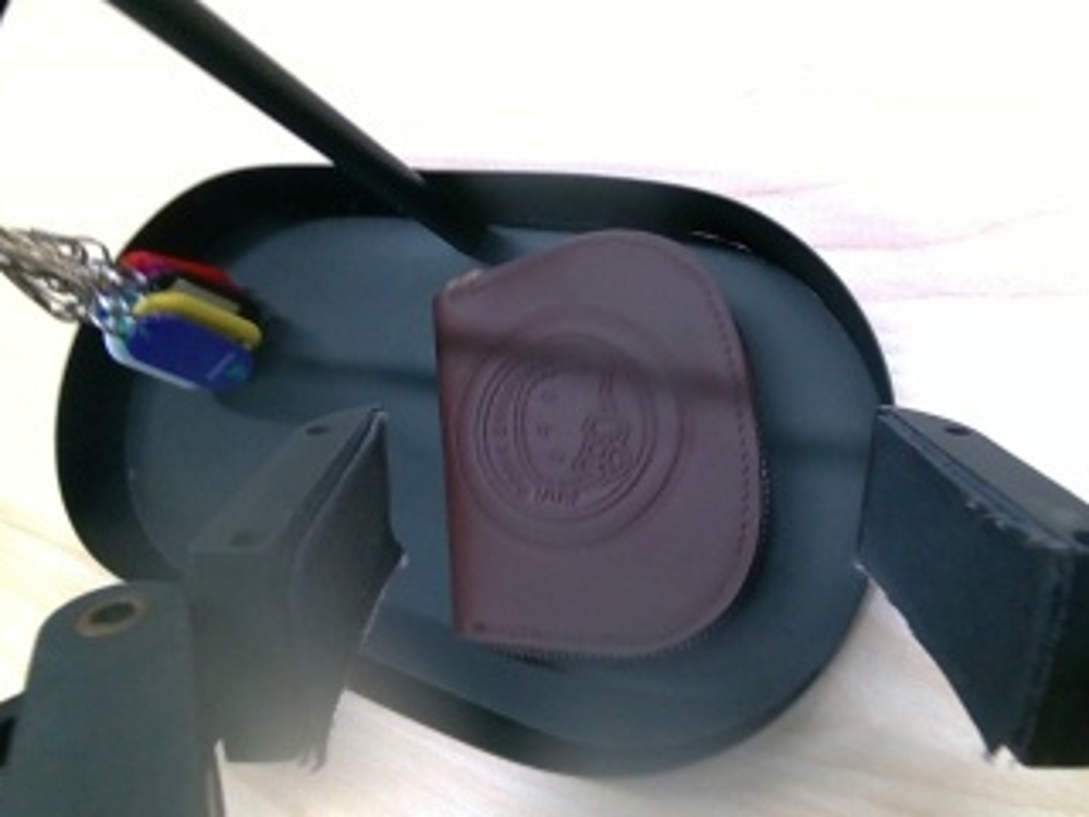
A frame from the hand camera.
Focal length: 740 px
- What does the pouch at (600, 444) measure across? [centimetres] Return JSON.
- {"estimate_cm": 8.3}
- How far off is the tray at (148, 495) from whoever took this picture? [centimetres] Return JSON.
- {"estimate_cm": 29.0}
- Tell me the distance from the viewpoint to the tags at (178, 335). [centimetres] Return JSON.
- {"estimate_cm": 24.8}
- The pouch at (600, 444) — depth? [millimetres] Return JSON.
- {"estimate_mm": 185}
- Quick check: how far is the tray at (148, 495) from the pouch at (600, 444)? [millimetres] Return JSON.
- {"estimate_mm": 203}
